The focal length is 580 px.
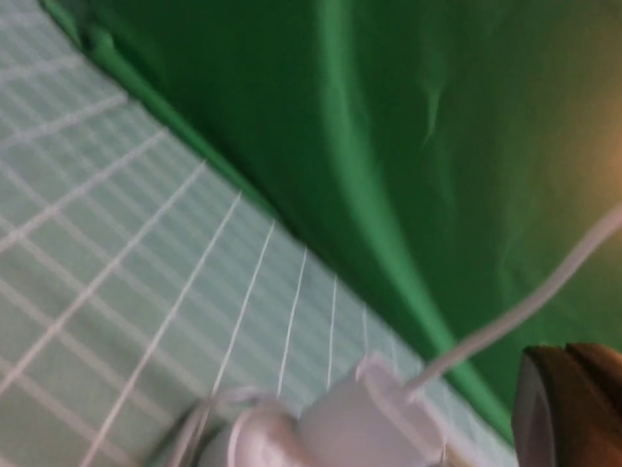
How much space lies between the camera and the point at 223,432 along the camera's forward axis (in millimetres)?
327

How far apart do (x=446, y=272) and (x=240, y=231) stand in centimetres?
25.7

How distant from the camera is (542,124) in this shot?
2.027 ft

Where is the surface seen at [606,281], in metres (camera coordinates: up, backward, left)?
(-0.054, -0.652, -0.336)

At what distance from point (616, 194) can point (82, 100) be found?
1.820 feet

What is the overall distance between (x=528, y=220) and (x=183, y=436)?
0.476 meters

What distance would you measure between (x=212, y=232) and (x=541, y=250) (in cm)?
37.5

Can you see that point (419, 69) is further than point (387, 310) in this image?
No

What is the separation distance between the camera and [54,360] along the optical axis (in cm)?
30.9

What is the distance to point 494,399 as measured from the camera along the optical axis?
728 mm

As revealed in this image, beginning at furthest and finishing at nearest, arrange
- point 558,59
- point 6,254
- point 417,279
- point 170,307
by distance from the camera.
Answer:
point 417,279 > point 558,59 > point 170,307 > point 6,254

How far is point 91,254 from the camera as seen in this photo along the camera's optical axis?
0.394 metres

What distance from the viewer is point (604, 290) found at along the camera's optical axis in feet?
2.150

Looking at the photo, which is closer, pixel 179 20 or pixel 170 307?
pixel 170 307

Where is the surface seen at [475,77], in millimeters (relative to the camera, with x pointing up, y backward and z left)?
(164, -612, -174)

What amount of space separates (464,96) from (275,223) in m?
0.252

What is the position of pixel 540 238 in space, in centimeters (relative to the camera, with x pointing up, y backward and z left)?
(-0.6, -65.8, -26.3)

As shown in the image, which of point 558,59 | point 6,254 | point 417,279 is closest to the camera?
point 6,254

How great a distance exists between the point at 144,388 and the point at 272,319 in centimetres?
18.5

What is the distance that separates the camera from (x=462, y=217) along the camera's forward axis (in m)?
0.666

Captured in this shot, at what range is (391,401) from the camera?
357 millimetres

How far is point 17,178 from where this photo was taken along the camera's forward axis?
15.61 inches
